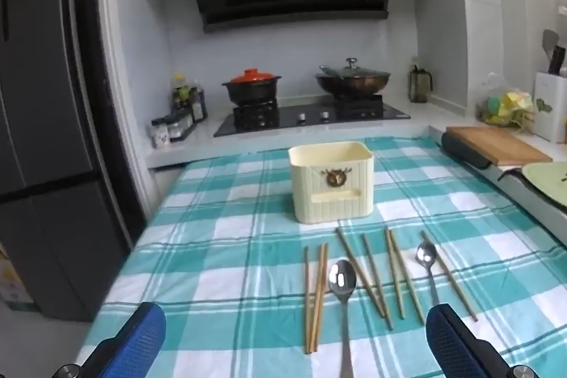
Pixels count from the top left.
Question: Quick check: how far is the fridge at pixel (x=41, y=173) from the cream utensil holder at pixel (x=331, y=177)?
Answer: 114.6 cm

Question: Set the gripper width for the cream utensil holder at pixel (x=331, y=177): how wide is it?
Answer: 15.5 cm

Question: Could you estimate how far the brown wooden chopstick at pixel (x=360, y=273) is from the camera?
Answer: 47.5 cm

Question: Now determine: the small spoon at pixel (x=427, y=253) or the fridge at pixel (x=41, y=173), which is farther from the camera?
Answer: the fridge

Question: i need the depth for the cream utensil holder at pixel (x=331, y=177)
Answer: 57.5 cm

